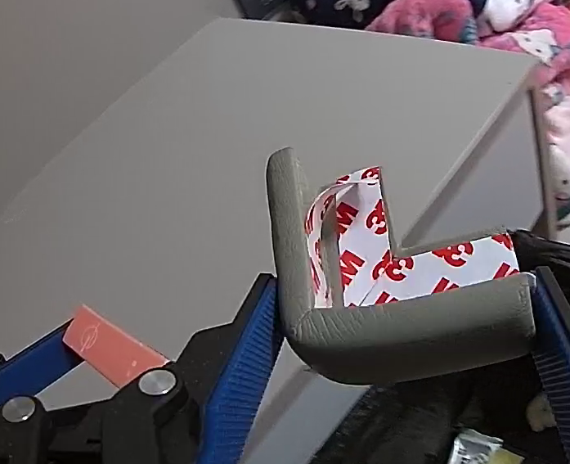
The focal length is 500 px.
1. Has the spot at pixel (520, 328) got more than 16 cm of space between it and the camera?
Nope.
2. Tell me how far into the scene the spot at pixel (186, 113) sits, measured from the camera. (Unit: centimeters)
52.8 cm.
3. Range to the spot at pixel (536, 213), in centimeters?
44.8 cm.
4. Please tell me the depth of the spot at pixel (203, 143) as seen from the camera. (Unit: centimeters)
47.1 cm.
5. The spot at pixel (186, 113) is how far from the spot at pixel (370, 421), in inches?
14.2 in.
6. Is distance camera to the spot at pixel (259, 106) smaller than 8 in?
Nope.
